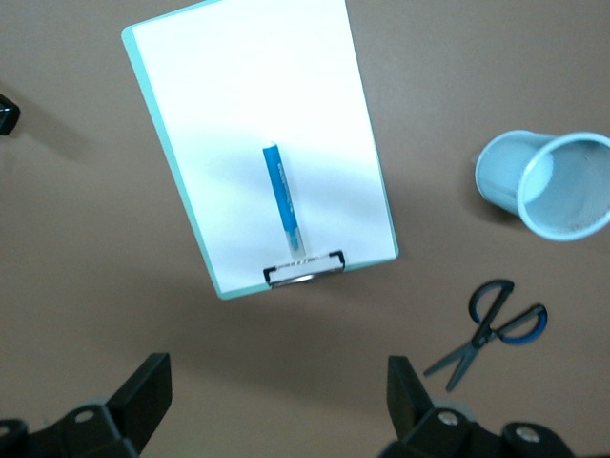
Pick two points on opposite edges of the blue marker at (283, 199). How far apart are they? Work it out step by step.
True size ≈ 13.2 cm
Opposite edges: (269, 144), (299, 257)
Size in the image = √((299 − 269)² + (257 − 144)²) = 117 px
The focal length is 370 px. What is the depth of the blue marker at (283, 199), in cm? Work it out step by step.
Distance from the camera = focal length × true size / size in the image = 370 × 13.2 / 117 = 41.7 cm
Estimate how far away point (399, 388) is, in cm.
12.7
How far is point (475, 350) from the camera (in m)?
0.456
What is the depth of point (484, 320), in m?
0.443
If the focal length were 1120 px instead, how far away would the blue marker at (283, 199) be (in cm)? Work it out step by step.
Distance from the camera = focal length × true size / size in the image = 1120 × 13.2 / 117 = 126.4 cm
